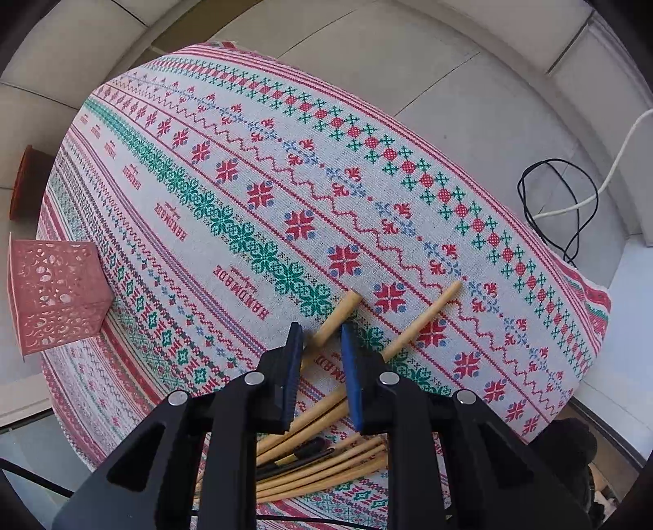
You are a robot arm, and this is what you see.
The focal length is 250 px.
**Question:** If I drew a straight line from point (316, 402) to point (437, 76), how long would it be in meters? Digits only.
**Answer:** 0.54

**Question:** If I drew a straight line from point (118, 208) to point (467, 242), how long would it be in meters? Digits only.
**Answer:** 0.25

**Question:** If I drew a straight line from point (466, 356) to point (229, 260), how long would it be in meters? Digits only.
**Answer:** 0.14

